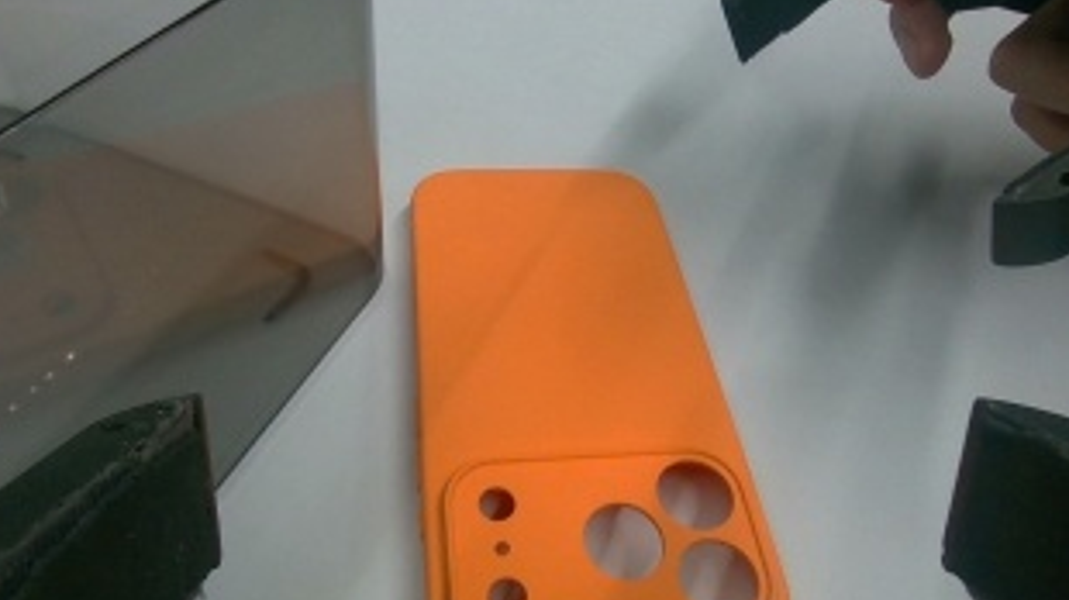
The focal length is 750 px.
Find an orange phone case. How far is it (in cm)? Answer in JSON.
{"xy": [608, 574], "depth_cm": 16.1}
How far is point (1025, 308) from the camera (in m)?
0.227
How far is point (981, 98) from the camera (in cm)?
30.2
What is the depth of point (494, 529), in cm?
15.2
